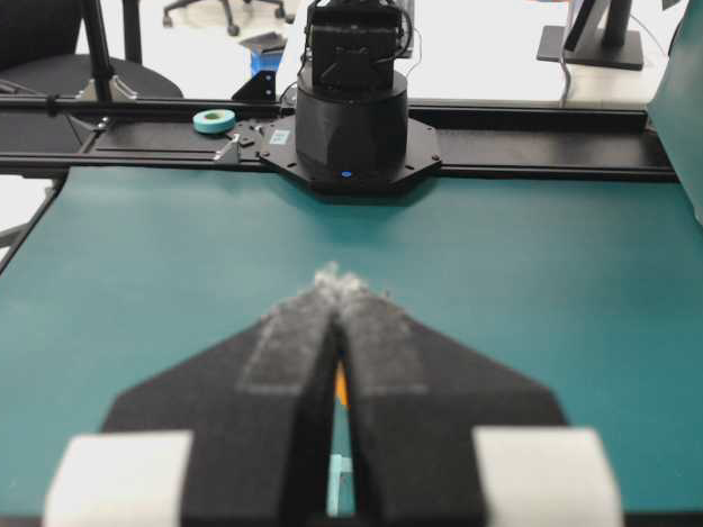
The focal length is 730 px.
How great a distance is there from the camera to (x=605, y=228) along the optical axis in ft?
1.637

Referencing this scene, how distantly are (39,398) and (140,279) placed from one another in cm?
10.3

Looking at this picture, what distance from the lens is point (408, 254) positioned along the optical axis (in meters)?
0.463

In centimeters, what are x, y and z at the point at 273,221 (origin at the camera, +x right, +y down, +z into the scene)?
(-5.2, -2.8, 49.0)

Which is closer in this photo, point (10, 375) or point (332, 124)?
point (10, 375)

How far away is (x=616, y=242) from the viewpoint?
485mm

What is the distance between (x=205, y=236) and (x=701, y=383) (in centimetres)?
30.1

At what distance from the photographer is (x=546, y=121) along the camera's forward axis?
623 millimetres

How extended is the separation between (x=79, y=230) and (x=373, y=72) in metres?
0.219

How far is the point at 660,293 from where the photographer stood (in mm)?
437

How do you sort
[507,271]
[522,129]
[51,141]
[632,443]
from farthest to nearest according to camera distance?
[51,141]
[522,129]
[507,271]
[632,443]

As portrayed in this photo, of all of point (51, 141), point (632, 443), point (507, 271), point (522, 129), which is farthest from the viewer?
point (51, 141)

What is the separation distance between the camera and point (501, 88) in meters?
0.733

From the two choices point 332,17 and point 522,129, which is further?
point 522,129

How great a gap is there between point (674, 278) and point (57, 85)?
0.810 metres

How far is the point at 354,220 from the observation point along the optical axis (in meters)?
0.495

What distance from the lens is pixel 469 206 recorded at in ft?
1.695

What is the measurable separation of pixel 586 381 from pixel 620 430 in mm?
35

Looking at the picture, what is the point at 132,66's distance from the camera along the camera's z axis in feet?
3.383

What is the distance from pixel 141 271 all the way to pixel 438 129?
0.289 meters

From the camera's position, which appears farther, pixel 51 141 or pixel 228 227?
pixel 51 141

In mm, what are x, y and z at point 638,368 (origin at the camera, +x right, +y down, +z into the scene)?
(149, 54, 379)

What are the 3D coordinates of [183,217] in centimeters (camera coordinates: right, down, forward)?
(-11.3, -3.1, 49.2)
